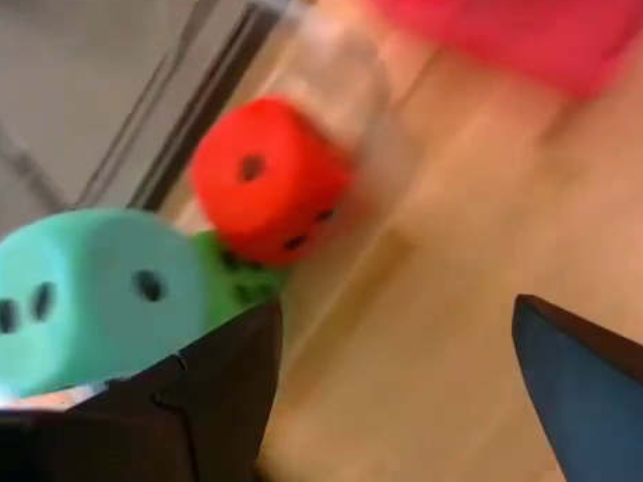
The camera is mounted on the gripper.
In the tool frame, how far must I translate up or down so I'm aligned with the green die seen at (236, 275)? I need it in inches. down 2.7
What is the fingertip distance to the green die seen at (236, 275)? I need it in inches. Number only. 7.9
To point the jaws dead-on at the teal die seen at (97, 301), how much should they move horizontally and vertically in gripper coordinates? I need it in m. left 0.130 and down 0.044
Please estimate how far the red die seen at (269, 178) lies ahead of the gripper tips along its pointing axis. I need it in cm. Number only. 15.5
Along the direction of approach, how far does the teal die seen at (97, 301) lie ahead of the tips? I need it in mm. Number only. 86
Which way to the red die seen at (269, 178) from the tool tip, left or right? left
